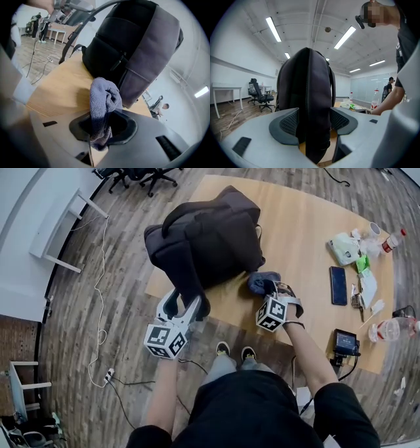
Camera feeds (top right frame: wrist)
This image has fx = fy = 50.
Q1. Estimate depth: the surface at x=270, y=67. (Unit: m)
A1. approx. 2.930 meters

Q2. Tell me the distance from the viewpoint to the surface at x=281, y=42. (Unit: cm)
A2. approx. 211.1 centimeters

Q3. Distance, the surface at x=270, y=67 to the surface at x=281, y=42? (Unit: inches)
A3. approx. 81.3 inches

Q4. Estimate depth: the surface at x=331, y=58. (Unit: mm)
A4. approx. 4077 millimeters

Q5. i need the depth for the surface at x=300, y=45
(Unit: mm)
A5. approx. 2595 millimeters

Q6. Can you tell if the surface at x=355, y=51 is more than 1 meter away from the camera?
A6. yes

